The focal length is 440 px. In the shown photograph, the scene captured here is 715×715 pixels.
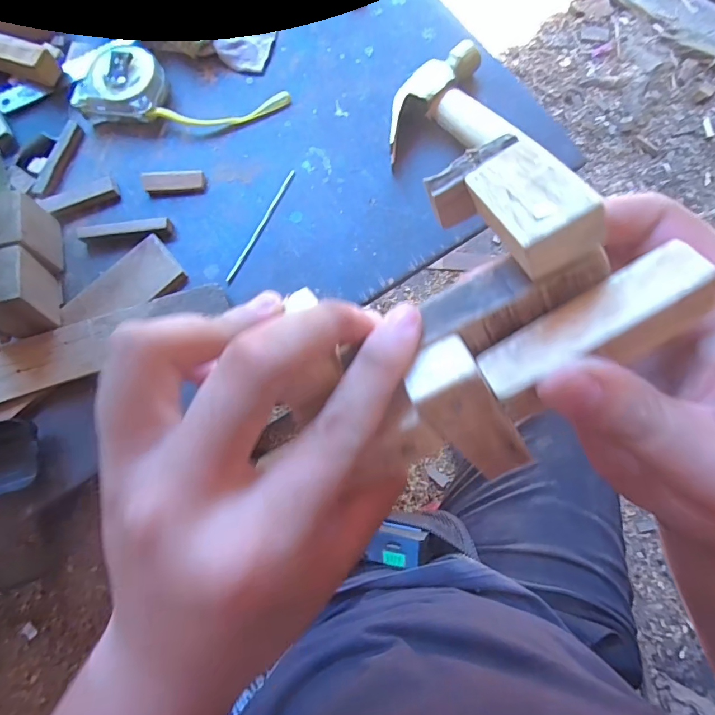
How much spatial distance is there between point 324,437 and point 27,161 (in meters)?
0.435

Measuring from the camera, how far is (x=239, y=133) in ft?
1.302

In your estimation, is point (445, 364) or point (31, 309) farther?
point (31, 309)

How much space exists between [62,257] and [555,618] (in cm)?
54.9

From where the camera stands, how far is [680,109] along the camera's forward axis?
4.071 feet

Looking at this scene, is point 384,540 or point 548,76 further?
point 548,76

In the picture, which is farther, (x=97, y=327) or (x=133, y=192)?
(x=133, y=192)

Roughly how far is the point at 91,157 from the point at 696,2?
68.62 inches

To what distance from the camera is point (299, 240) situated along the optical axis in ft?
1.221

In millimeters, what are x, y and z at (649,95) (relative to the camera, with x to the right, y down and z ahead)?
(825, -740, 1248)

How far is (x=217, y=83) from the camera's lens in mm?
416

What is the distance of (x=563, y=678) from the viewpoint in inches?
10.52

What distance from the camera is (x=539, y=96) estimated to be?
1.274 metres

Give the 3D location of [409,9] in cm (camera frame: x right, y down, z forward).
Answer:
(4.9, -32.9, 41.7)

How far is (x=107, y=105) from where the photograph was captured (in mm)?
390

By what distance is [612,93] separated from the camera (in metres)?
1.246

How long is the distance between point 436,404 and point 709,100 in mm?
1644

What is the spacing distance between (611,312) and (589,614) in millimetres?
418

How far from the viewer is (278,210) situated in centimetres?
38.0

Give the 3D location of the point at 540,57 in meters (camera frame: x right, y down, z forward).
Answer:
(0.536, -0.878, 1.293)

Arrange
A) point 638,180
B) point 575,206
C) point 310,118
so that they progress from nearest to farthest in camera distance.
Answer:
point 575,206 → point 310,118 → point 638,180

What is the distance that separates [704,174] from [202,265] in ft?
4.688

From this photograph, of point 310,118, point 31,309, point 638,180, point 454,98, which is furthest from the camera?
point 638,180
